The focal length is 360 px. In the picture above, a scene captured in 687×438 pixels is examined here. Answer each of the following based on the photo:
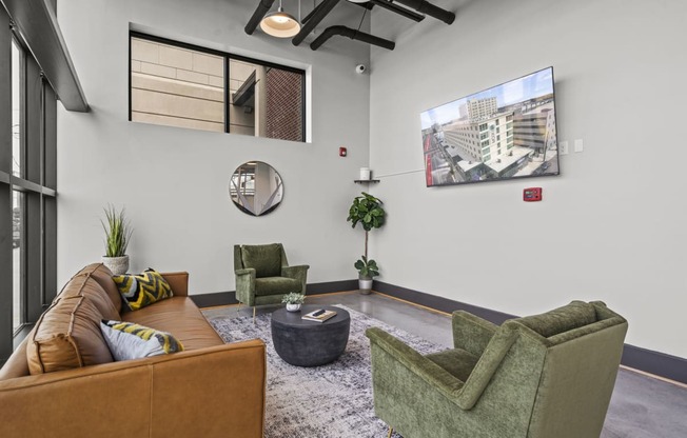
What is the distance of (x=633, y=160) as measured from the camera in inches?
122

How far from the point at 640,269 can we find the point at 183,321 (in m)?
3.75

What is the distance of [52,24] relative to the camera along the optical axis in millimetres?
2326

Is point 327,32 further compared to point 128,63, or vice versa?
point 327,32

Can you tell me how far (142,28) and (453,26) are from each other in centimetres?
410

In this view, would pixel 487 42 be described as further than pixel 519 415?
Yes

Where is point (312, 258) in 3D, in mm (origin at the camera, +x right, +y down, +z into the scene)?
(-505, 643, 5867)

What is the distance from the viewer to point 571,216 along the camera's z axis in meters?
3.52

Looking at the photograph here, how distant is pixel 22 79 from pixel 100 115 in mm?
1090

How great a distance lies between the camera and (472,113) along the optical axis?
171 inches

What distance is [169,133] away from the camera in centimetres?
480

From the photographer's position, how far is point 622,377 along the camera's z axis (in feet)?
9.66

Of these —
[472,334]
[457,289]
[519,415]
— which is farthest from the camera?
[457,289]

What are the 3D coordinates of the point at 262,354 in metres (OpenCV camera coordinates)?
(-0.35, 0.59, 1.56)

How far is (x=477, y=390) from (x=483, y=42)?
14.1 ft

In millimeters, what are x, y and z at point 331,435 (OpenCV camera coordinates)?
(-70, 1258, 2096)

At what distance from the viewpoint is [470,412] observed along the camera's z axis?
149 cm

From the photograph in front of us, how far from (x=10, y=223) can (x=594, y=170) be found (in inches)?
182

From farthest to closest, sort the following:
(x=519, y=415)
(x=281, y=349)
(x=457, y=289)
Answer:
(x=457, y=289) > (x=281, y=349) > (x=519, y=415)

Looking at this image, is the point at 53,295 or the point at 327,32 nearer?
the point at 53,295

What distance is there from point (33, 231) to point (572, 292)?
5389mm

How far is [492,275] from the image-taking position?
4277 millimetres

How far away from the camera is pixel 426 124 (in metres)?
5.02
